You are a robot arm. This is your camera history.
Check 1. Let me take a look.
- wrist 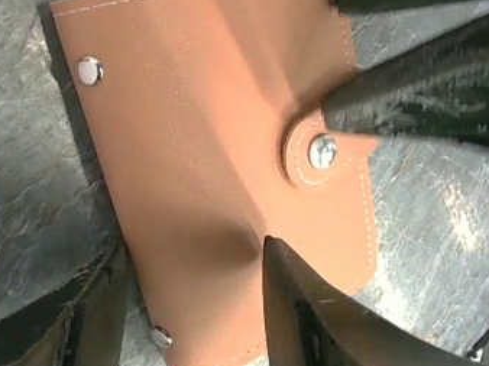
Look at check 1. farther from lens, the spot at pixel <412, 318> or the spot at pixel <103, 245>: The spot at pixel <412, 318>
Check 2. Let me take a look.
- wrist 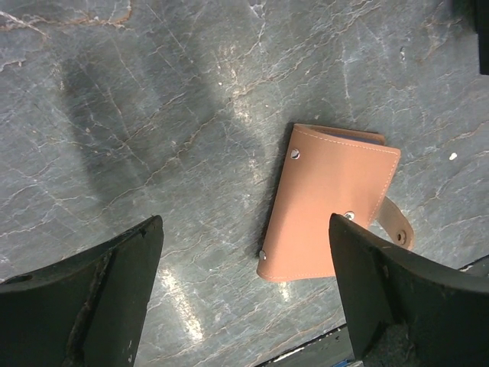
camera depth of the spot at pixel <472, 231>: 29.8 cm
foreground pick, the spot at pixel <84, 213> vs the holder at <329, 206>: The spot at pixel <84, 213>
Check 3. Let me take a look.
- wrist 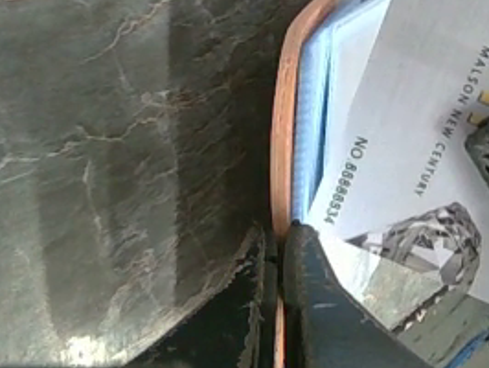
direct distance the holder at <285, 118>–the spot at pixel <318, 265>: 3.6 cm
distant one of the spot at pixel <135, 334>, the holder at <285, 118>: The spot at pixel <135, 334>
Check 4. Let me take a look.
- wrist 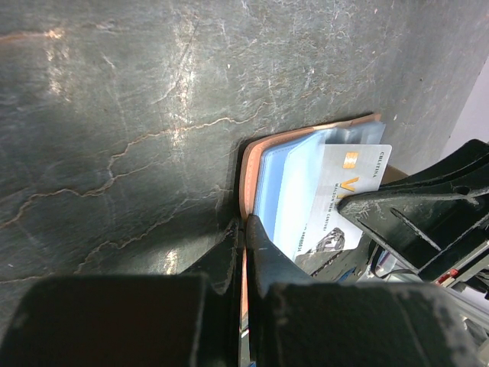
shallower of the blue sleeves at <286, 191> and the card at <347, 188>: The blue sleeves
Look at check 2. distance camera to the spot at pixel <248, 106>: 16.5 cm
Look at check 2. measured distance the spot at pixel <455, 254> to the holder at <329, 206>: 20.6 cm
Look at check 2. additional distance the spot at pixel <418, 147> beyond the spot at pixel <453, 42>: 3.1 cm
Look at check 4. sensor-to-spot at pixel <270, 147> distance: 14.3 cm
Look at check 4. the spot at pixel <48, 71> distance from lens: 6.8 cm
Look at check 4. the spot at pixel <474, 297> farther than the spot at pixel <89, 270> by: 54.9 cm
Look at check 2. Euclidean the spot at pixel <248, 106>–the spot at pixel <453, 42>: 14.2 cm
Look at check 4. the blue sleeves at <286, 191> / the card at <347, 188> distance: 5.7 cm
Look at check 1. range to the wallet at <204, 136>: 13.8 cm
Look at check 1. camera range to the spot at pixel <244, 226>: 15.0 cm
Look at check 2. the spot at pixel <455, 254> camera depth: 30.7 cm
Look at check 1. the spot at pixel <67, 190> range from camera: 13.9 cm
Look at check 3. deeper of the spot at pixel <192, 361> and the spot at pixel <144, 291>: The spot at pixel <144, 291>
